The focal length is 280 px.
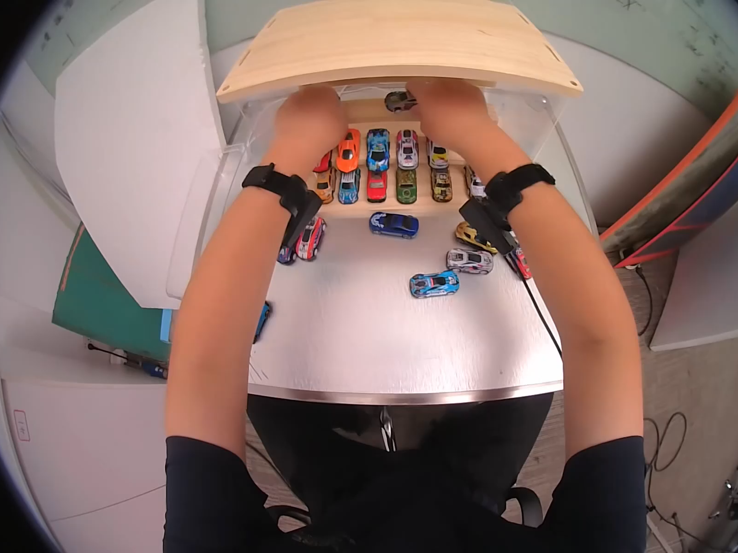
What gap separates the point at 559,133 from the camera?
0.427 meters

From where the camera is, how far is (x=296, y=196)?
10.56 inches

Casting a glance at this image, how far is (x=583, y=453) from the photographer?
140 millimetres

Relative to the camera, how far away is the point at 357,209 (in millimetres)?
407

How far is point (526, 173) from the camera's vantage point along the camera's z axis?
209 millimetres

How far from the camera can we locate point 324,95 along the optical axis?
0.933 feet

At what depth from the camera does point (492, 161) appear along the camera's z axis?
0.227m

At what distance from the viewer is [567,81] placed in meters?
0.156

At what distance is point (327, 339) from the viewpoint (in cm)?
40.9

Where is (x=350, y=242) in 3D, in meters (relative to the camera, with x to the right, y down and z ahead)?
(-0.027, -0.049, 0.405)
